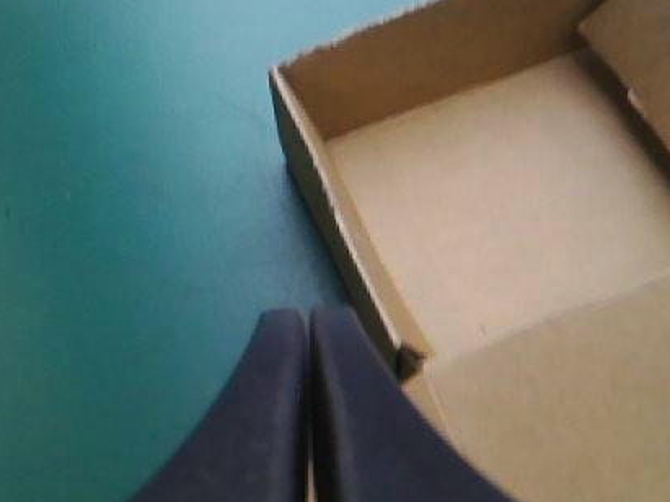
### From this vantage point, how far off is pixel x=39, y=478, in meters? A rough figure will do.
0.46 meters

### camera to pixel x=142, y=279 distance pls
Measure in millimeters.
505 millimeters

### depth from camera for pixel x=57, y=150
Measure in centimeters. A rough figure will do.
55 centimeters

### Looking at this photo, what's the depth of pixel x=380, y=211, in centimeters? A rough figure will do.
52 centimeters

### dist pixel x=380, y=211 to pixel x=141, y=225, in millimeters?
156 millimeters

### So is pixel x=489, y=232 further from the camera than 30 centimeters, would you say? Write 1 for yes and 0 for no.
1

